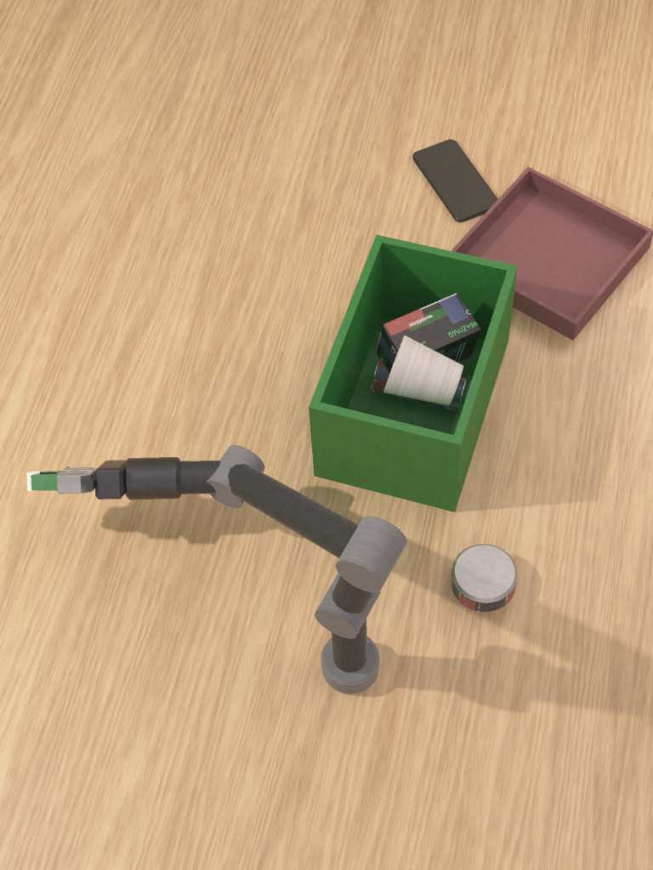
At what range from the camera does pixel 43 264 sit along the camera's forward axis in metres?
2.18

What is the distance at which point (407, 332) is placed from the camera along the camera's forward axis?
193.3cm

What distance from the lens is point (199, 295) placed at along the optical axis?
2.14 metres

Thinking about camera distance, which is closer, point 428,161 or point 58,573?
point 58,573

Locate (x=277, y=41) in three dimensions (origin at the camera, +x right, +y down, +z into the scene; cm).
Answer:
(-8.3, -67.2, 243.5)

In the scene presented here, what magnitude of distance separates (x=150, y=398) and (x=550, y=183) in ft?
2.29

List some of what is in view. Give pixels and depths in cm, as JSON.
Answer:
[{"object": "box", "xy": [432, 330], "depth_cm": 193.7}, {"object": "cup", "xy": [423, 374], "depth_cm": 184.2}]

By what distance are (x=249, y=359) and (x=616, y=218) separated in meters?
0.60

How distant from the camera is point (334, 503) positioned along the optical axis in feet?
6.36

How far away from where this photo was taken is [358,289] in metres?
1.92

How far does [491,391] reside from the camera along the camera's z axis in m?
2.01

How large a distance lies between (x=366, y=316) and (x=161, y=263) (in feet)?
1.22

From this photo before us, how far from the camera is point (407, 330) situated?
193.4cm

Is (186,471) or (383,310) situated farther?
(383,310)

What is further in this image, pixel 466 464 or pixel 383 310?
pixel 383 310

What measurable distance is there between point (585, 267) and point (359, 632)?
2.482 ft

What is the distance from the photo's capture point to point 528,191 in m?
2.23

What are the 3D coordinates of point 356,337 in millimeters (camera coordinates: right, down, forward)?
(41, -133, 1955)
